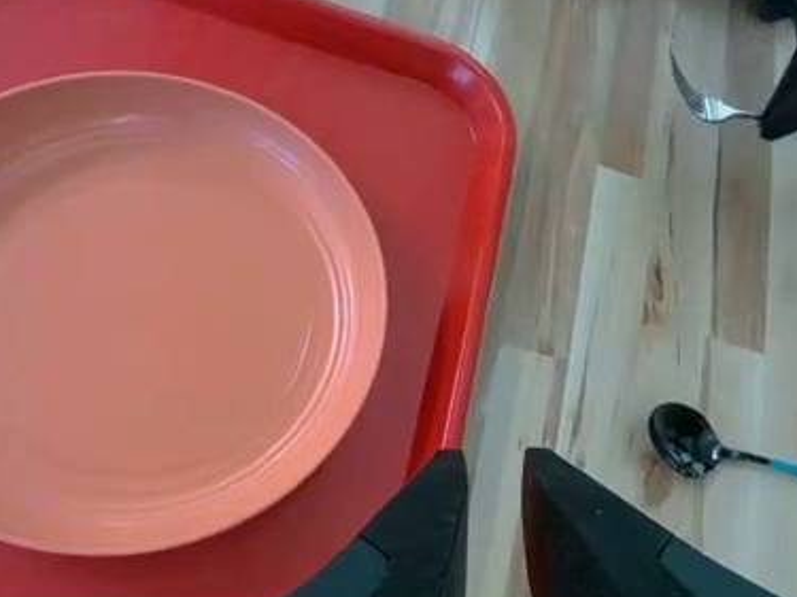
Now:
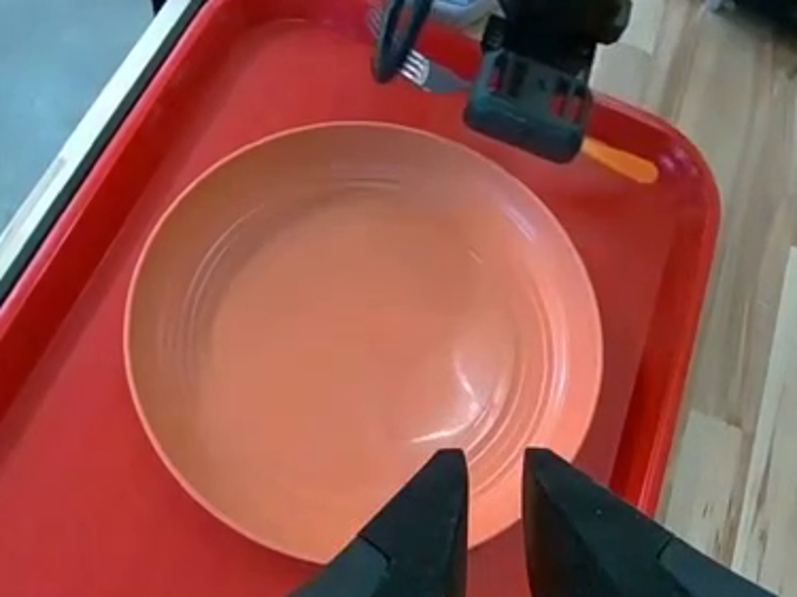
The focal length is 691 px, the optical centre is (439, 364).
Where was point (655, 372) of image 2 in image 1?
[457, 310]
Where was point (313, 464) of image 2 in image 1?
[88, 450]
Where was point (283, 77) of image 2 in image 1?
[24, 29]
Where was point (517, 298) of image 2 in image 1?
[304, 249]
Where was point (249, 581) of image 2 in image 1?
[26, 584]
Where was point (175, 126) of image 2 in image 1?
out of view
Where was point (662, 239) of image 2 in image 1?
[462, 171]
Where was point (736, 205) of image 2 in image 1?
[539, 128]
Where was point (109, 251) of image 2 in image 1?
out of view
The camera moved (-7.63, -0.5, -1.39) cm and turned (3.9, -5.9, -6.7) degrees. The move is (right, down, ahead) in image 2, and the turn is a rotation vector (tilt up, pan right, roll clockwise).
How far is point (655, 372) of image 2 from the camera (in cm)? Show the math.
In image 1: (457, 310)
Lens distortion: small
Corrected for the turn = (457, 310) rotated by (-3.9, 5.9, 6.7) degrees = (532, 363)
Disparity in x = 532 - 655 = -123 px
Pixels from centre = 532 - 439 = 93 px
Depth = (focal length · move right - pixels from centre · move ahead) / disparity = (691 · (-7.63) - 93 · (-1.39)) / (-123) = (-5272.33 - (-129.27)) / (-123) = -5143.06 / (-123) = 41.8 cm
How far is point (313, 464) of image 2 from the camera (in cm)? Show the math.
In image 1: (88, 450)
Lens distortion: small
Corrected for the turn = (88, 450) rotated by (-3.9, 5.9, 6.7) degrees = (161, 457)
Disparity in x = 161 - 313 = -152 px
Pixels from centre = 161 - 439 = -278 px
Depth = (focal length · move right - pixels from centre · move ahead) / disparity = (691 · (-7.63) - (-278) · (-1.39)) / (-152) = (-5272.33 - 386.42) / (-152) = -5658.75 / (-152) = 37.2 cm
